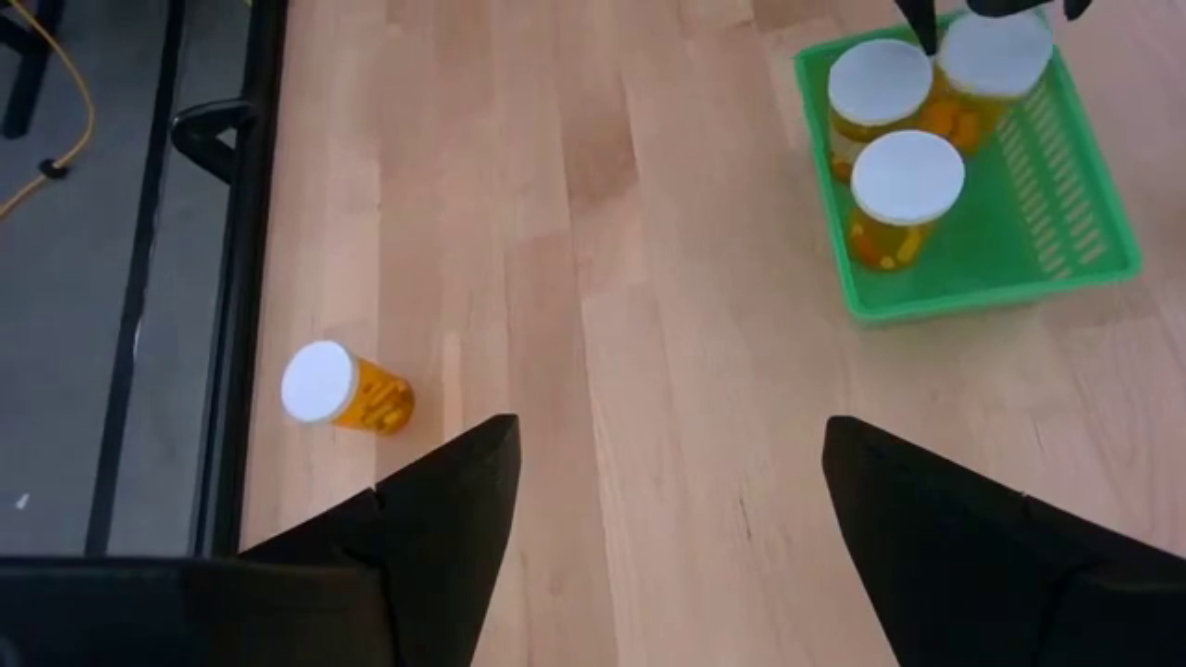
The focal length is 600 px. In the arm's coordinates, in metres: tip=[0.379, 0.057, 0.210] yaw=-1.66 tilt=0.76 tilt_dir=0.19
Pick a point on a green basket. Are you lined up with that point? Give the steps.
Green basket: pixel (1031, 239)
Spot straight below the gripper: (729, 529)
Error right in the picture ≈ 0.164 m
Error up in the picture ≈ 0.137 m
Picture right, in the arm's axes = (cos(yaw), sin(yaw)) = (cos(-1.66), sin(-1.66)) = (-0.089, -0.996)
Picture up, in the arm's axes = (-sin(yaw), cos(yaw)) = (0.996, -0.089)
Move = error right · picture right + error up · picture up = 0.164 · (-0.089, -0.996) + 0.137 · (0.996, -0.089) = (0.122, -0.176) m
Target = tip + move = (0.379, 0.057) + (0.122, -0.176) = (0.501, -0.119) m
Distance to move = √(0.122² + (-0.176)²) = 0.214 m
Lined up (within 0.02 m)? 0.214 ≥ 0.02, so no
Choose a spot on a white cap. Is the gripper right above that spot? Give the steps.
White cap: pixel (883, 75)
Spot straight below the gripper: (729, 529)
Error right in the picture ≈ 0.094 m
Error up in the picture ≈ 0.200 m
Picture right, in the arm's axes = (cos(yaw), sin(yaw)) = (cos(-1.66), sin(-1.66)) = (-0.089, -0.996)
Picture up, in the arm's axes = (-sin(yaw), cos(yaw)) = (0.996, -0.089)
Move = error right · picture right + error up · picture up = 0.094 · (-0.089, -0.996) + 0.200 · (0.996, -0.089) = (0.191, -0.111) m
Target = tip + move = (0.379, 0.057) + (0.191, -0.111) = (0.570, -0.054) m
Distance to move = √(0.191² + (-0.111)²) = 0.221 m
Lined up (within 0.02 m)? 0.221 ≥ 0.02, so no
